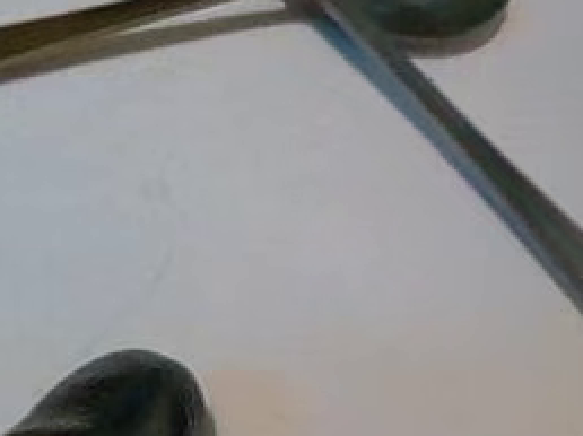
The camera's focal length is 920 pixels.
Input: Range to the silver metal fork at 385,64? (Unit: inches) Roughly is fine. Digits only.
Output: 7
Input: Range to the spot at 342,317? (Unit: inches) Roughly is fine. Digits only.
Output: 5
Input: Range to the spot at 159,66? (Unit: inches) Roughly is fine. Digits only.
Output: 6
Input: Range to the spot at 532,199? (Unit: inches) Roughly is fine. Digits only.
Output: 6
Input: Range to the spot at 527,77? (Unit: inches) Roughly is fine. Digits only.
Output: 7
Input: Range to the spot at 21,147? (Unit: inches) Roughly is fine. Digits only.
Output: 5
